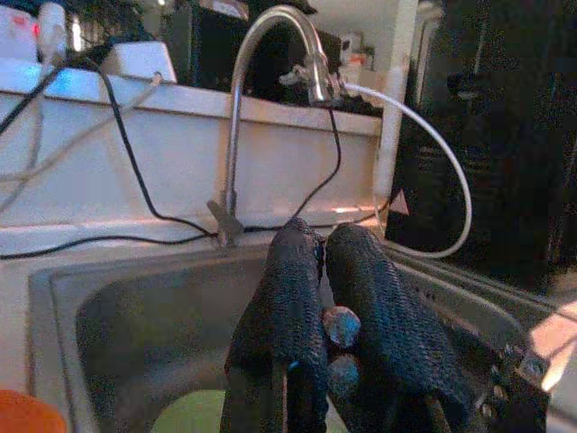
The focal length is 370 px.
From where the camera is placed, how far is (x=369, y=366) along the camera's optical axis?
6.1 centimetres

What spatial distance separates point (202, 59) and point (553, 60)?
525 mm

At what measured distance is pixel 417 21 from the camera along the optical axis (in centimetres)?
64.0

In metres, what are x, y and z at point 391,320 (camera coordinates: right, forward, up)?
(0.017, 0.062, -0.018)

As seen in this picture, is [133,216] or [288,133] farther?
[288,133]

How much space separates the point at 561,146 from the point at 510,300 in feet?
0.716

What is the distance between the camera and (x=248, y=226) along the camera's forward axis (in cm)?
67.0

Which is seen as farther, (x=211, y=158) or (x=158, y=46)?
(x=211, y=158)

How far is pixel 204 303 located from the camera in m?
0.538

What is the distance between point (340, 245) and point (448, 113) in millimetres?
603

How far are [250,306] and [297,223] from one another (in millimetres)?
33

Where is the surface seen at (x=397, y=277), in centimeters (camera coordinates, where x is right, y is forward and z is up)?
(2.1, 7.2, -1.2)

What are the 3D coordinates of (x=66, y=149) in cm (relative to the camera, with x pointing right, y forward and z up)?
(-28.9, 46.6, 8.7)

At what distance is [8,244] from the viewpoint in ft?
1.498

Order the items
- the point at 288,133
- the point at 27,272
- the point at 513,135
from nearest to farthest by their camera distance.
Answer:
the point at 27,272 → the point at 513,135 → the point at 288,133

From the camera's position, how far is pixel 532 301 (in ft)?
1.640

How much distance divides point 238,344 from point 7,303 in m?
0.422

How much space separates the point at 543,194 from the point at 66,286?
624mm

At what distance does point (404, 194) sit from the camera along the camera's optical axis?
677 mm

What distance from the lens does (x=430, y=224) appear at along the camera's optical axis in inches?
25.08

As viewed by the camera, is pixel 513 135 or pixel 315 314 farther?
pixel 513 135

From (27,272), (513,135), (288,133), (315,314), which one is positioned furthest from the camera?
(288,133)

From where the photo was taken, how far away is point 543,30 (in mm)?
485
